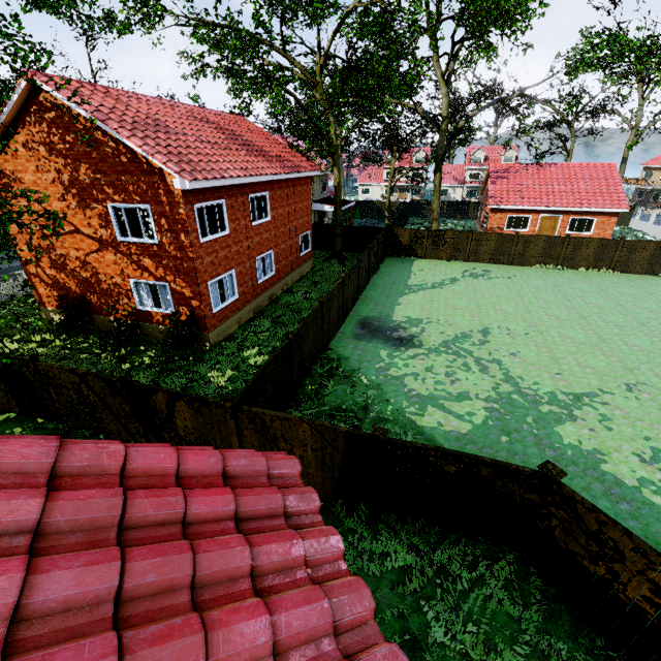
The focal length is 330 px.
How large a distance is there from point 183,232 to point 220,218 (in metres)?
2.29

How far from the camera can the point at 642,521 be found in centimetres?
757

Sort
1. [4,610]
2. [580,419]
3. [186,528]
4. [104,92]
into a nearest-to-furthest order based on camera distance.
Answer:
[4,610]
[186,528]
[580,419]
[104,92]

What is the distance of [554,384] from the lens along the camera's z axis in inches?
476

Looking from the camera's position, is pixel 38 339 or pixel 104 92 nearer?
pixel 104 92

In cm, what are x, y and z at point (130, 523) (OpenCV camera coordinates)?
(-160, 154, 265)

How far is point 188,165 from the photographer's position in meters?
11.6

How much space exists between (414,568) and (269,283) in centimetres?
1519

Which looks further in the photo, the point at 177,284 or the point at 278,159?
the point at 278,159

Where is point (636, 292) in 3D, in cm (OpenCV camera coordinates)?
(1889, -233, 2039)

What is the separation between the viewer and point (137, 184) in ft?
39.2

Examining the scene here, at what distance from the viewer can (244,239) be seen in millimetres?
15773

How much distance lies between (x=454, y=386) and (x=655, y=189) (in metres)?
67.7

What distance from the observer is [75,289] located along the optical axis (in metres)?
15.4

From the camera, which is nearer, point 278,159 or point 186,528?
point 186,528

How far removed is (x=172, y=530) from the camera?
2.77 m

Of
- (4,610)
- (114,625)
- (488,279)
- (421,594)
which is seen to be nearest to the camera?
(4,610)

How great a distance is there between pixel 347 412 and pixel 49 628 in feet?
30.2

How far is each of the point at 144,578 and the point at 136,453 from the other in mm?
1214

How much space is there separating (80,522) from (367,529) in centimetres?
633

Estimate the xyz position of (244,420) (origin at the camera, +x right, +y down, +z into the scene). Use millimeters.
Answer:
(-1991, 2086, 7629)

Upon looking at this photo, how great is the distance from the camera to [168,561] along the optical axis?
2443 millimetres

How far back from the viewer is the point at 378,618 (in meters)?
5.91
